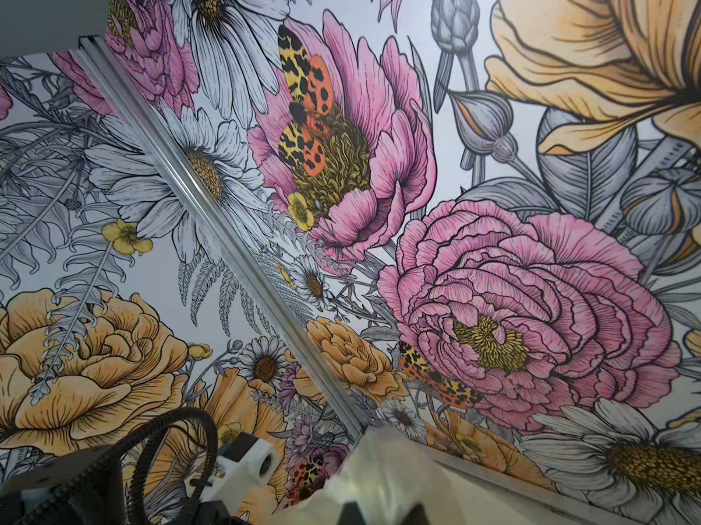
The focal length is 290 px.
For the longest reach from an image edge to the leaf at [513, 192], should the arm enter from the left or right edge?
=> left
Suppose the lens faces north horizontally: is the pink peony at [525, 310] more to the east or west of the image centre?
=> east
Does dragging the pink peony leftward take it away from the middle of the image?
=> no
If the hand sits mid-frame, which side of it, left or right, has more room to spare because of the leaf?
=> left
